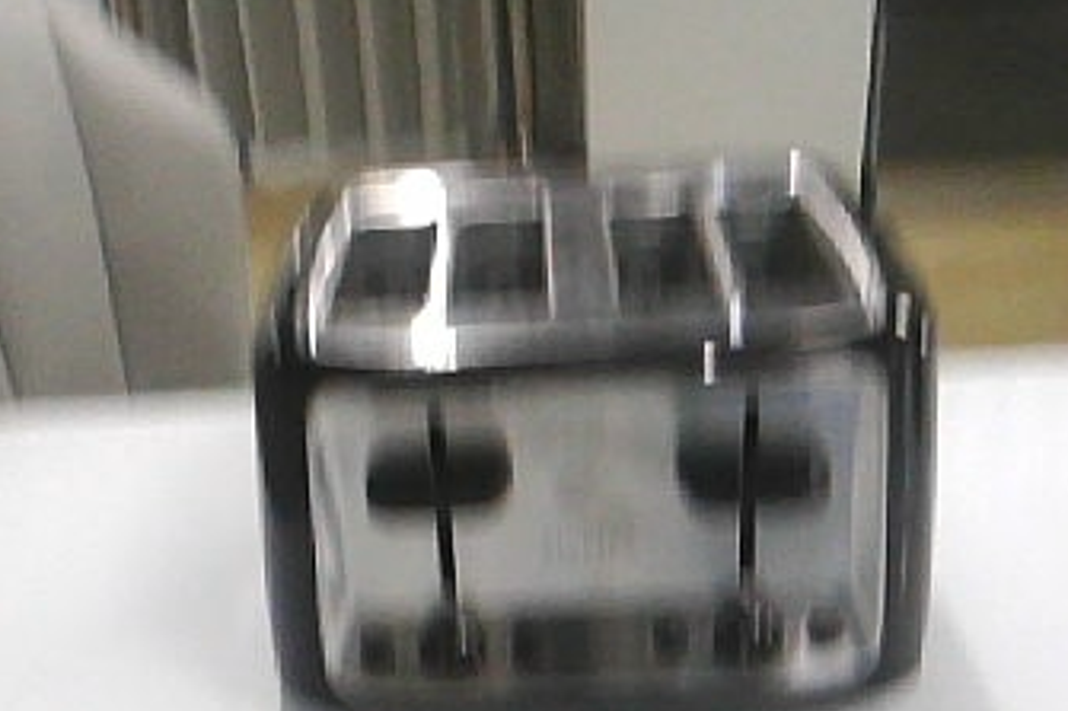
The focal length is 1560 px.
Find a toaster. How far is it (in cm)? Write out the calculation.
Location: (594, 428)
Edge pixels: (260, 447), (929, 425)
Size in pixels = √((929 - 260)² + (447 - 425)²) = 669 px
Actual size ≈ 24.6 cm
Distance from the camera = focal length · actual size / size in pixels = 1560 · 24.6 / 669 = 57.4 cm
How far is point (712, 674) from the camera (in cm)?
60.9
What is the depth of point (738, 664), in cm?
60.7
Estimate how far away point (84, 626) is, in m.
0.74
